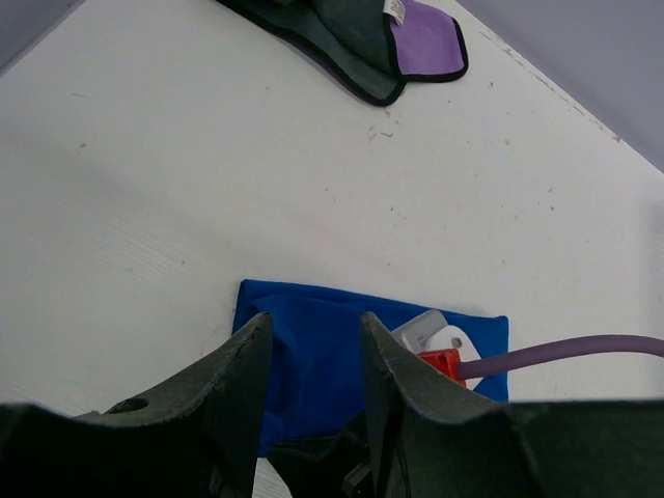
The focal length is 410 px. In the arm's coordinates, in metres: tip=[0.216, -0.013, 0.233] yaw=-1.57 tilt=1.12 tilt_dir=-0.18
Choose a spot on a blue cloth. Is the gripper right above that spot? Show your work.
Blue cloth: at (314, 388)
Going straight down, the gripper lands at: (236, 340)
Error right in the image ≈ 0.071 m
Error up in the image ≈ -0.041 m
Image right, in the arm's axes = (cos(yaw), sin(yaw)) = (cos(-1.57), sin(-1.57)) = (0.001, -1.000)
Image up, in the arm's axes = (-sin(yaw), cos(yaw)) = (1.000, 0.001)
Move = error right × image right + error up × image up = 0.071 × (0.001, -1.000) + (-0.041) × (1.000, 0.001) = (-0.041, -0.071) m
Goal = tip + move = (0.216, -0.013) + (-0.041, -0.071) = (0.175, -0.084) m
Distance to move = √((-0.041)² + (-0.071)²) = 0.082 m
Lined up (within 0.02 m)? 0.082 ≥ 0.02, so no
